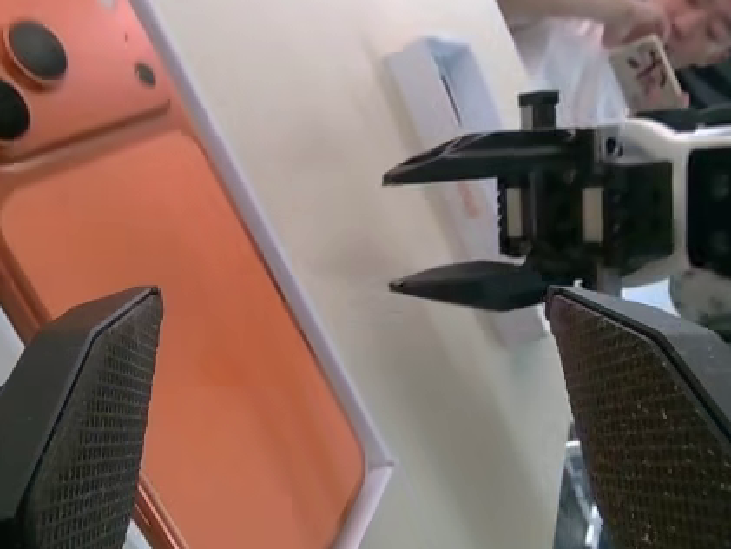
> Say which is more distant from the camera: point x=125, y=131 or point x=125, y=471.
point x=125, y=131
> Depth reading at point x=105, y=125?
7.2 inches
> the depth at point x=171, y=131?
8.3 inches
> What's the distance to point x=61, y=167 from the camera position?
6.5 inches
> How far away does point x=674, y=499 sit from the point where this was shot?
2.9 inches
> From this vantage point, how far off is point x=579, y=357?
3.9 inches
> Point x=125, y=131 from point x=674, y=499, distance?
6.6 inches
